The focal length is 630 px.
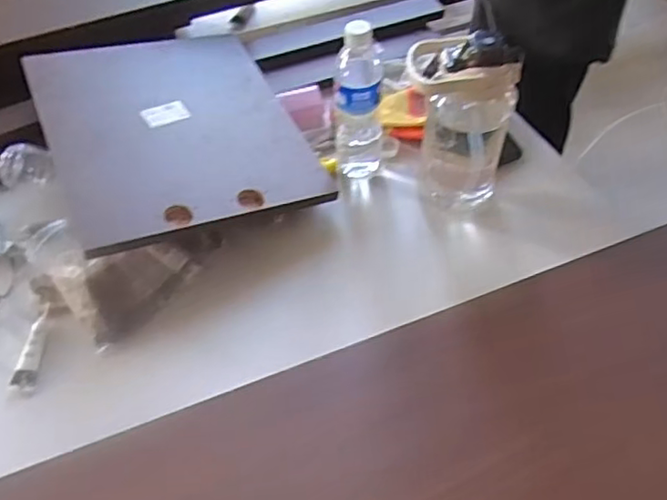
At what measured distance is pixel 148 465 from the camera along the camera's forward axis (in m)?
0.656

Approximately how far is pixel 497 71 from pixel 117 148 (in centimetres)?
49.7

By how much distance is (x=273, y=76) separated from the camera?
1.022 meters

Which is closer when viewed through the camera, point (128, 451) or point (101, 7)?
point (128, 451)

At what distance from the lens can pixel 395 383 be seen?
28.18 inches

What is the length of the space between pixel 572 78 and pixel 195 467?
1.035 meters

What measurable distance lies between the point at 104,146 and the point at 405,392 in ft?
1.661

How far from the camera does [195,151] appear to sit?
0.864 meters

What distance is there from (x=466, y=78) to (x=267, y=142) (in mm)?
305

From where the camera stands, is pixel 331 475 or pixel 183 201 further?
pixel 183 201

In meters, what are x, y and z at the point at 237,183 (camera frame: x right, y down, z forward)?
(-0.127, -0.088, 0.830)

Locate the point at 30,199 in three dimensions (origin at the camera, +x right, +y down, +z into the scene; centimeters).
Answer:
(-43.4, -7.2, 89.6)

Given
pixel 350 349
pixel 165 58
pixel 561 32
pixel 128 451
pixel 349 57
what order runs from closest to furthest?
pixel 128 451, pixel 350 349, pixel 349 57, pixel 165 58, pixel 561 32

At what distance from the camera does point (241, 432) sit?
69.5cm

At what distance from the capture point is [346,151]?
910 millimetres

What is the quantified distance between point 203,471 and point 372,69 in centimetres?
54.8

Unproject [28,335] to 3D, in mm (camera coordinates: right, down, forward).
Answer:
(-364, 102, 744)

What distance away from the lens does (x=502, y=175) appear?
3.143 ft

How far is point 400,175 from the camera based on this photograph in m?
0.952

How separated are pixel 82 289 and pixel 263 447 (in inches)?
11.48

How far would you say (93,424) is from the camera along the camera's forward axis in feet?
2.343

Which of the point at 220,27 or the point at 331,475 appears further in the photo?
the point at 220,27

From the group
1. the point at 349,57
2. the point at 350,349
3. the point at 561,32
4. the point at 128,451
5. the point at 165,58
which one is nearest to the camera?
the point at 128,451
